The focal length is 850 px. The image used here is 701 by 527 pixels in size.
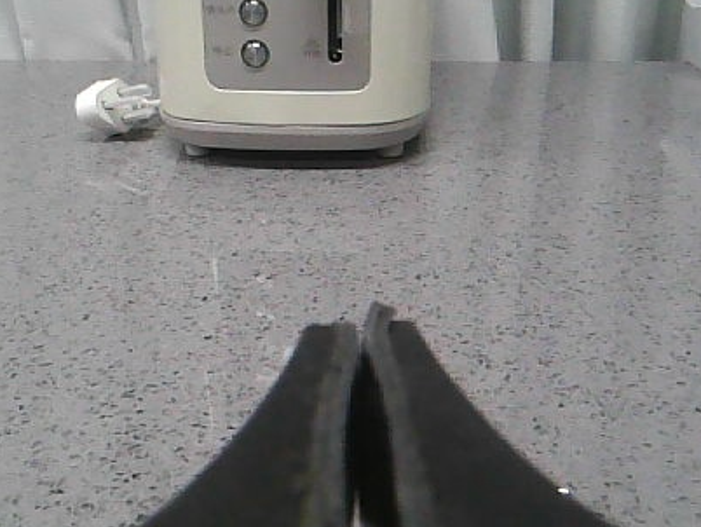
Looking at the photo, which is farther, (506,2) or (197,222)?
(506,2)

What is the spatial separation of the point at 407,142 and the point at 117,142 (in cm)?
16.8

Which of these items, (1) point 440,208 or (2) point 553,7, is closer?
(1) point 440,208

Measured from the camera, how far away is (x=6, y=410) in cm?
26.8

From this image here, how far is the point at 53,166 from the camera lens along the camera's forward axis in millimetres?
459

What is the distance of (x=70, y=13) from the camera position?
2.179 ft

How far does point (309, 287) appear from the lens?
33.7 cm

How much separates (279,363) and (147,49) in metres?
0.46

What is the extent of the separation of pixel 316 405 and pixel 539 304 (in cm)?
23.8

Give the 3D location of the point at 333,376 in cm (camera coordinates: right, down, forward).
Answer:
(-0.2, 1.3, 10.5)

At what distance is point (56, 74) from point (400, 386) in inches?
23.91

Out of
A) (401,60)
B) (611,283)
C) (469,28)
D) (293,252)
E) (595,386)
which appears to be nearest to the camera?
(595,386)

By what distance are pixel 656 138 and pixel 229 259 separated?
279mm

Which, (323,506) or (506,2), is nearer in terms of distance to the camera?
(323,506)

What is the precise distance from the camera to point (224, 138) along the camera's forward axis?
44.2 centimetres

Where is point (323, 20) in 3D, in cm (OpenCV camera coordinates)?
(-1.3, -11.9, 40.9)

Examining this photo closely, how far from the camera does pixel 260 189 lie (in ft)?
1.40

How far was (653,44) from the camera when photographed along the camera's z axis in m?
0.69

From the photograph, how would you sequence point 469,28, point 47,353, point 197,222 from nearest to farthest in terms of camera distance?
point 47,353
point 197,222
point 469,28

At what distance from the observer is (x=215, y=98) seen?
1.414 ft

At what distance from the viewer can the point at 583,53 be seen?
693 millimetres

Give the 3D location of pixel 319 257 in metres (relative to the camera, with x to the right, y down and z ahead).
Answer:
(-0.013, -0.003, 0.360)

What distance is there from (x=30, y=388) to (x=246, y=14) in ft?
0.70
